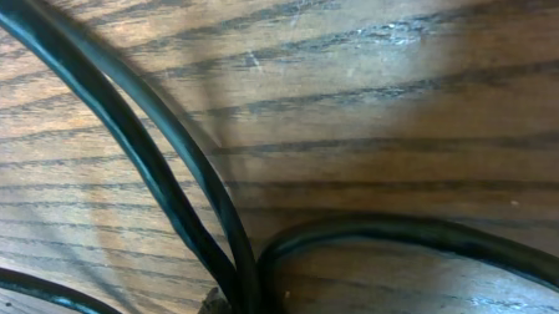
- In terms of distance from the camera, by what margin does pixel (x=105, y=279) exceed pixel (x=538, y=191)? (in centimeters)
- around 5.5cm
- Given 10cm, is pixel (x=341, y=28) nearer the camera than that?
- yep
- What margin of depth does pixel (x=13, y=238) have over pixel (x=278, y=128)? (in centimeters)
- around 5.4cm
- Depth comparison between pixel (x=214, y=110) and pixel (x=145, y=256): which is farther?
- pixel (x=145, y=256)
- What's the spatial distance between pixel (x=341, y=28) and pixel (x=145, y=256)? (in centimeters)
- around 7.8cm
